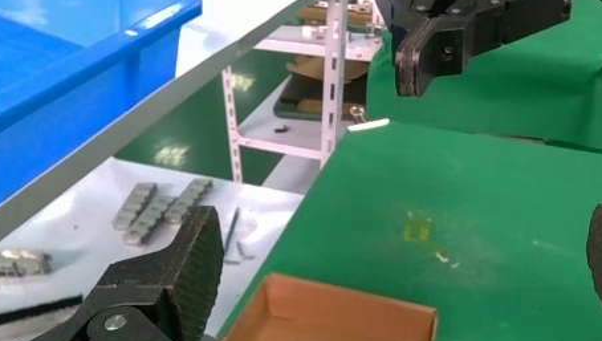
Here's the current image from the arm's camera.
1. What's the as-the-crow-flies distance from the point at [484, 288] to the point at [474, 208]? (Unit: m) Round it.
0.16 m
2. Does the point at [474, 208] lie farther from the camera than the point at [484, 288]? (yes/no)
yes
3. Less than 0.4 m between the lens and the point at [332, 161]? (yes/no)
no
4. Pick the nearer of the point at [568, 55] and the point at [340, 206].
the point at [340, 206]
